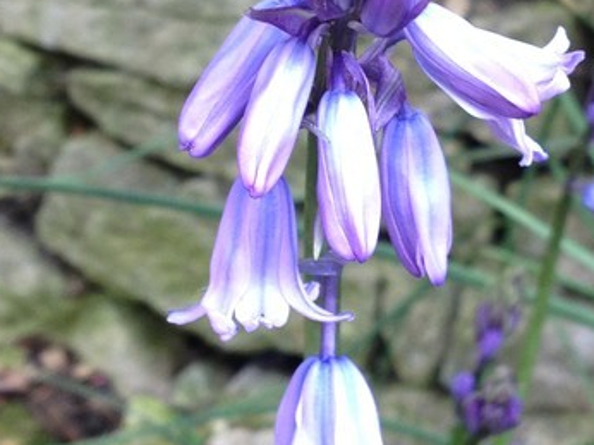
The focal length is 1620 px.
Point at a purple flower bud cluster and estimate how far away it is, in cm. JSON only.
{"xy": [351, 114], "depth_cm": 21.9}
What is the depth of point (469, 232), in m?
0.471
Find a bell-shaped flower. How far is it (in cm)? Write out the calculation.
Position in the image: (254, 267)
Edge pixels: (230, 337), (280, 179)
Span in pixels = √((280 - 230)² + (337 - 179)²) = 166 px
Real span ≈ 2.3 cm
Depth = focal length · real span / span in pixels = 1620 · 2.3 / 166 = 22.4 cm
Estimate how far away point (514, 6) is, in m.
0.464
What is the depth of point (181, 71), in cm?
50.5
